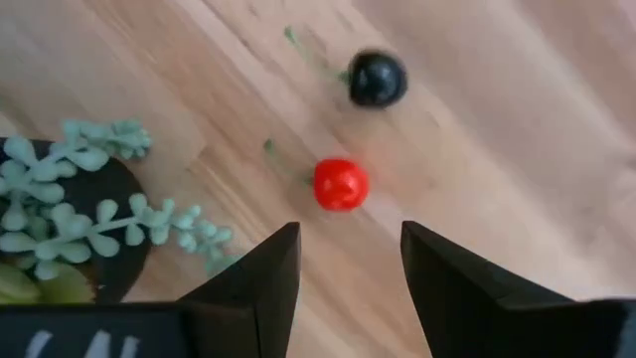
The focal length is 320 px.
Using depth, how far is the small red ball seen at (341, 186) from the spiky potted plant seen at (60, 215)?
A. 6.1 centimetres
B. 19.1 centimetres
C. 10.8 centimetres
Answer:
C
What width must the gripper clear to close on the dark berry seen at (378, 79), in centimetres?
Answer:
2.4 centimetres.
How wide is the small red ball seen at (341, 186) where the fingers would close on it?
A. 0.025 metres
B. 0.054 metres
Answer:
A
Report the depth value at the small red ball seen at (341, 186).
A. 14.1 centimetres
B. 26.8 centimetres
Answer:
A
